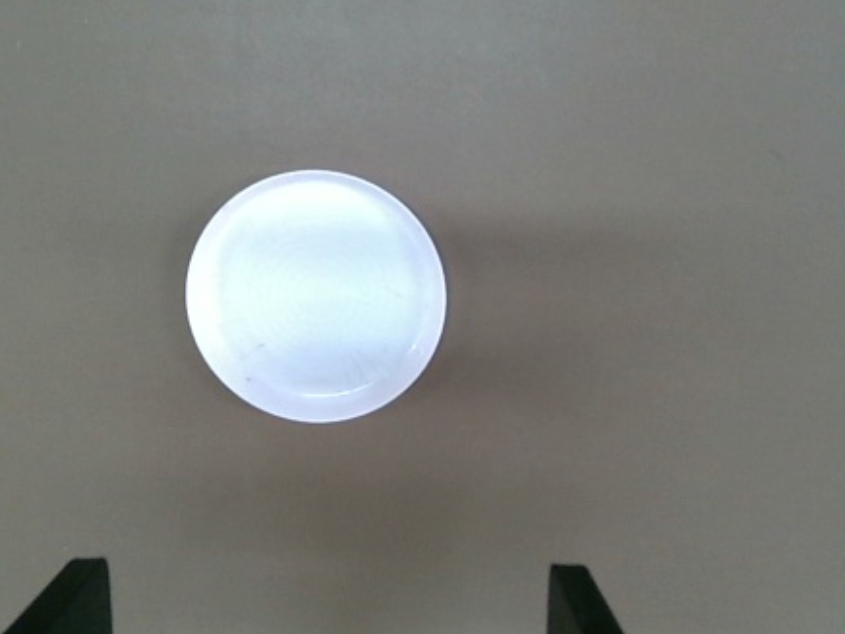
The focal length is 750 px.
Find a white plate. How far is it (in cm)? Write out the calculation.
Location: (314, 269)
Edge pixels: (225, 205), (407, 387)
Span in pixels = sqrt((407 - 225)^2 + (387 - 205)^2) = 257 px
Real span ≈ 18.4 cm
Distance from the camera = focal length * real span / span in pixels = 750 * 18.4 / 257 = 53.7 cm
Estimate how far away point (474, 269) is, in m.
0.55
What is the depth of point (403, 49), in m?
0.51
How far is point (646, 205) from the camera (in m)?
0.53
